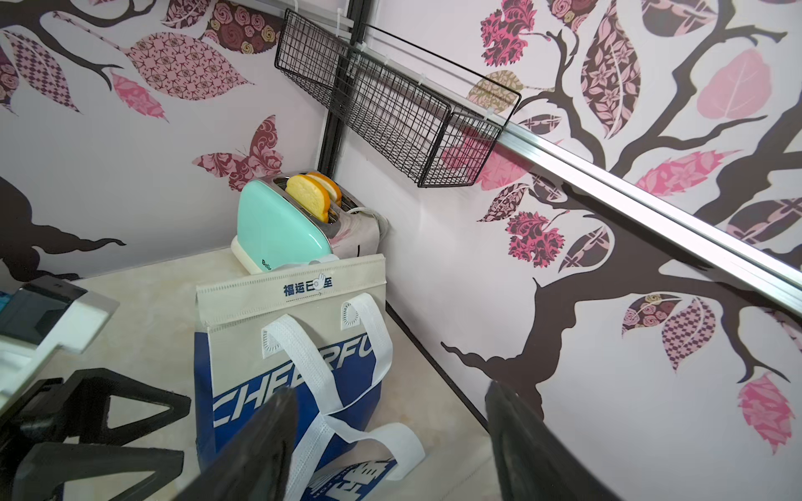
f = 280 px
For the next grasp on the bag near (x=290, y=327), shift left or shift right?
Left.
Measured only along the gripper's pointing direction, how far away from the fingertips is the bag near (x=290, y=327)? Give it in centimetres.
12.2 cm.
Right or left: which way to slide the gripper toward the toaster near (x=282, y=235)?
Left.
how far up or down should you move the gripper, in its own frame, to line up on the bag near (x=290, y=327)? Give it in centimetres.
8.3 cm down.
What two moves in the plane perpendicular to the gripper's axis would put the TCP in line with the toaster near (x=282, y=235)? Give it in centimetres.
19.5 cm left and 12.5 cm down.
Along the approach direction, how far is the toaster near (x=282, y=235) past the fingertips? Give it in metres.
0.382 m.
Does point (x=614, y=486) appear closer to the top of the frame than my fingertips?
No.
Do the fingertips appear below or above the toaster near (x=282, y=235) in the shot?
Below.
